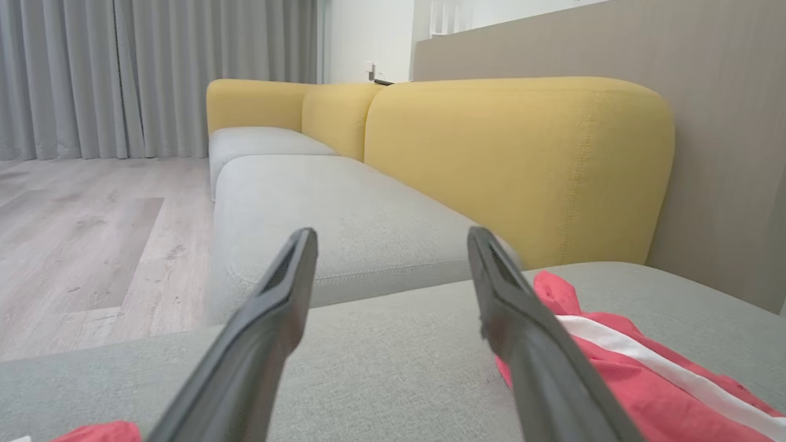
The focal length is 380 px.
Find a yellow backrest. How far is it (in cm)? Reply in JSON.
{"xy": [537, 154], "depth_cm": 81.1}
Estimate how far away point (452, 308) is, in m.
0.432
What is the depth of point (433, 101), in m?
1.211
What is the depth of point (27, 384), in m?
0.286
